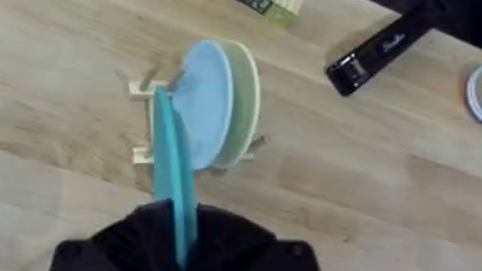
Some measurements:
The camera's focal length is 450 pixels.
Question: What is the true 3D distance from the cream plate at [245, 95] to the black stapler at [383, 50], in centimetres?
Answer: about 20.0 centimetres

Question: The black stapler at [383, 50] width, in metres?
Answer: about 0.034 metres

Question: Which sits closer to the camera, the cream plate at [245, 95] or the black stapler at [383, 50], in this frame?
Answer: the cream plate

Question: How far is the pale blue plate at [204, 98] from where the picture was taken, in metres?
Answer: about 0.399 metres

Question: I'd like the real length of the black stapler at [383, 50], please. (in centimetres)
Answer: about 14.6 centimetres

